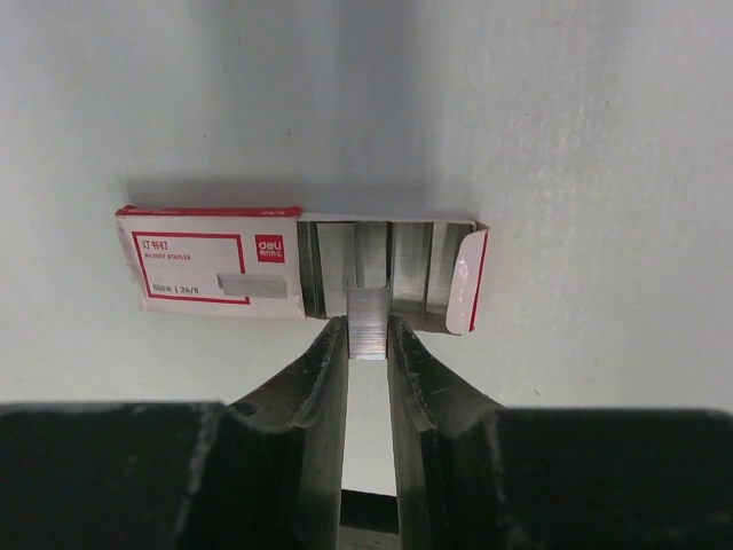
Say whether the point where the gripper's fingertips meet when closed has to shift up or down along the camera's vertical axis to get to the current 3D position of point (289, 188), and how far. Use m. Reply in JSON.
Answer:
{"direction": "up", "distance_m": 0.047}

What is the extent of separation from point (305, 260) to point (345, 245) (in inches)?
0.59

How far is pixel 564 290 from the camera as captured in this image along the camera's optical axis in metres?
0.152

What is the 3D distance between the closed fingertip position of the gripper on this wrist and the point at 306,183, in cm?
5.3

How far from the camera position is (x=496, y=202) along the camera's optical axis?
5.65 inches

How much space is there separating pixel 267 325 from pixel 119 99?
0.312 feet

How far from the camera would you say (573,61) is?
0.124 meters

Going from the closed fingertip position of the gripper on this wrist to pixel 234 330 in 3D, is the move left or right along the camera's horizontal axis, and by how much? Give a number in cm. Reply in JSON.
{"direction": "left", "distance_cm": 5.5}

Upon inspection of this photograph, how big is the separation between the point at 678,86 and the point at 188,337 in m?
0.191

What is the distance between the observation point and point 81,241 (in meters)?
0.176

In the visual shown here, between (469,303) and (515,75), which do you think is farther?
(469,303)

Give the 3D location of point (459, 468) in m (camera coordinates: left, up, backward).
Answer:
(-0.009, -0.020, -0.047)

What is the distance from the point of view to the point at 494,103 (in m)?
0.132

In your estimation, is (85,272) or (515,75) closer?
(515,75)

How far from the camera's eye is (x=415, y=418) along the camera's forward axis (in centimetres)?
7.0

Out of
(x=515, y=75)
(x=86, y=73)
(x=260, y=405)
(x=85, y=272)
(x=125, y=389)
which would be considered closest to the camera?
(x=260, y=405)

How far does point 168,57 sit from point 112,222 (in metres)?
0.066

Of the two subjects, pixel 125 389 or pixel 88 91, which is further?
pixel 125 389

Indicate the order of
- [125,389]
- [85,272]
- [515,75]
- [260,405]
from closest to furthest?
[260,405] < [515,75] < [85,272] < [125,389]

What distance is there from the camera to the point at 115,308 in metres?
0.187

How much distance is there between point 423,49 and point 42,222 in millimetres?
159

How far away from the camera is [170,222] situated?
15.4 centimetres

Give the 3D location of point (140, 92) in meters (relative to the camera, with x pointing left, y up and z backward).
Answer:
(0.077, 0.062, -0.148)

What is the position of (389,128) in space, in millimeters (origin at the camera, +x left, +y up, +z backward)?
(-6, 46, -140)

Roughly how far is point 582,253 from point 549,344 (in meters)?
0.036

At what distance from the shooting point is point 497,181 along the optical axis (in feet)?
0.462

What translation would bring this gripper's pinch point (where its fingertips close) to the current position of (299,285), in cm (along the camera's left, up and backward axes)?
(2.4, 1.4, -0.5)
